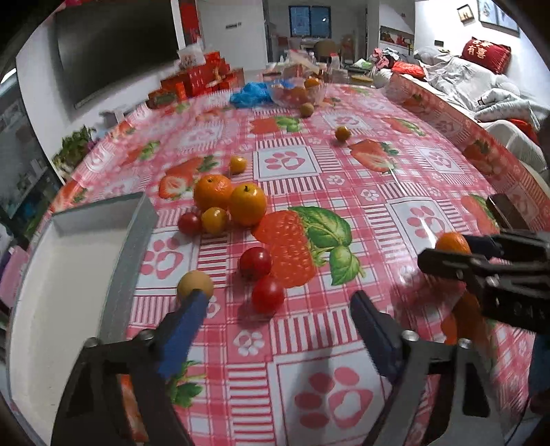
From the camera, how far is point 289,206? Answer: 0.200 metres
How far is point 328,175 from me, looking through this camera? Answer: 0.227 metres
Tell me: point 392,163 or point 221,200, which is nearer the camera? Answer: Point 221,200
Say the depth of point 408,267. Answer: 0.149 metres
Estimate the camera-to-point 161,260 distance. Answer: 0.170 metres
